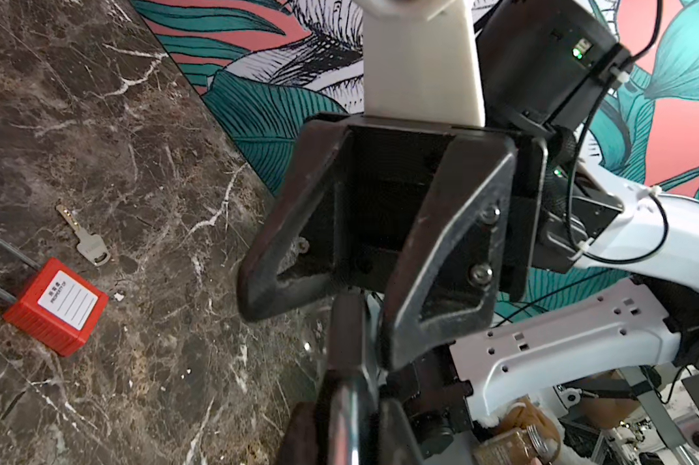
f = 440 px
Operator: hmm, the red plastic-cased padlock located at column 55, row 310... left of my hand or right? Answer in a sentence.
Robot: With the gripper as reference, the red plastic-cased padlock located at column 55, row 310 sits to the left.
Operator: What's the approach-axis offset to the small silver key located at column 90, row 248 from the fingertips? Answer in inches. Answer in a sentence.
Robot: Counting only the direction the gripper points, the small silver key located at column 90, row 248 is ahead of the jaw tips by 8.6 in.
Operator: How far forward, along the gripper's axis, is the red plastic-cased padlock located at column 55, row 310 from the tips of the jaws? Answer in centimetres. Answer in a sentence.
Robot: Looking down the gripper's axis, the fingertips are behind the red plastic-cased padlock located at column 55, row 310 by 14.6 cm.
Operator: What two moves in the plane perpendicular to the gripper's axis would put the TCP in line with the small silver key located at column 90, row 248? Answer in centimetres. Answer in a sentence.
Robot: In gripper coordinates, pointing the fingers straight at the small silver key located at column 90, row 248 calls for a shift of 19.2 cm to the left and 11.2 cm down.
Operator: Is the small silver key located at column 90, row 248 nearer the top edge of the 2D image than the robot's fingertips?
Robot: Yes.
